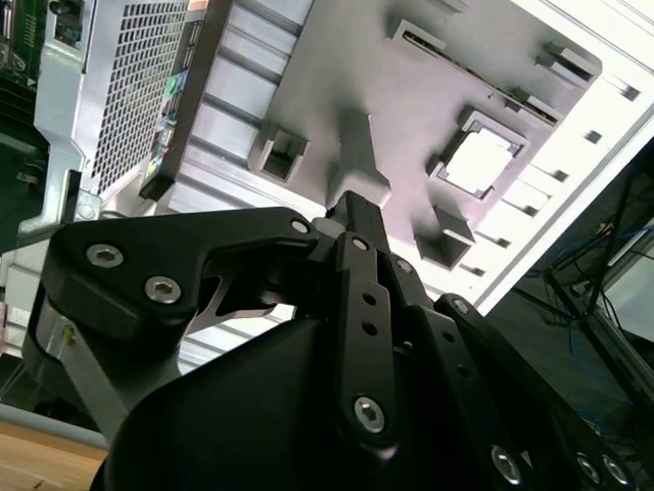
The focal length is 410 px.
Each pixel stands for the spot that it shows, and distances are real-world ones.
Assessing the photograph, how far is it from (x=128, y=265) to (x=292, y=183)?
0.971 ft

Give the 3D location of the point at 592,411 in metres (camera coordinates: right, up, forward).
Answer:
(1.182, -0.750, 1.774)

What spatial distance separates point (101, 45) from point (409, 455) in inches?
7.52

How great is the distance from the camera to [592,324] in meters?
1.047

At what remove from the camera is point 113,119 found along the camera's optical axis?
0.711 feet

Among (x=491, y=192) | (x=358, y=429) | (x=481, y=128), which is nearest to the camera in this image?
(x=358, y=429)

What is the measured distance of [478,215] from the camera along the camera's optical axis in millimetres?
376

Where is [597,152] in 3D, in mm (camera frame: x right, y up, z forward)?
(235, 77, 346)

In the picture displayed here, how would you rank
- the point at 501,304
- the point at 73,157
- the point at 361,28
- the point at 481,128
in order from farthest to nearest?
1. the point at 501,304
2. the point at 481,128
3. the point at 361,28
4. the point at 73,157

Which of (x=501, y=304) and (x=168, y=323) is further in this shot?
(x=501, y=304)

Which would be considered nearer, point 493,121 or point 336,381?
point 336,381

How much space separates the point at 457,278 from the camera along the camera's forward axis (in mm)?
423

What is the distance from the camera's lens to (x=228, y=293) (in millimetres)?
112

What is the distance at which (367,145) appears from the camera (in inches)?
10.25

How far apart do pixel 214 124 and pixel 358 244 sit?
26.3 centimetres

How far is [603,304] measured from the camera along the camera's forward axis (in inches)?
43.20

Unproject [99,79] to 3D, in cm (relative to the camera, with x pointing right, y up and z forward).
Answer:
(-10.2, 7.4, 18.1)

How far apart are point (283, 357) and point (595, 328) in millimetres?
1209

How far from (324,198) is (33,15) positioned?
25.8 centimetres

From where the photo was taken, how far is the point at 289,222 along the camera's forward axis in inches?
4.69

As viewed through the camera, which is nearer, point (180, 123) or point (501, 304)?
point (180, 123)

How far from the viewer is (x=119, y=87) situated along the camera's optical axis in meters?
0.207

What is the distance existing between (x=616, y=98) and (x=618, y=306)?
4.153ft
